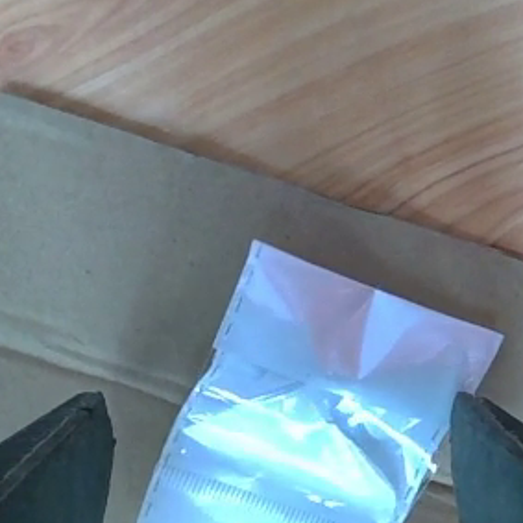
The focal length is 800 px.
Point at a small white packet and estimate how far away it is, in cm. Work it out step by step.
Position in the image: (296, 462)
Endpoints: (191, 394), (416, 493)
Size in pixels = √((416 - 191)² + (493 - 394)²) = 246 px
Physical size ≈ 4.7 cm
Distance = focal length × physical size / size in pixels = 800 × 4.7 / 246 = 15.3 cm
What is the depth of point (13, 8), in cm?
14.1
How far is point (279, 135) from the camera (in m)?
0.14
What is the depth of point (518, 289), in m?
0.15
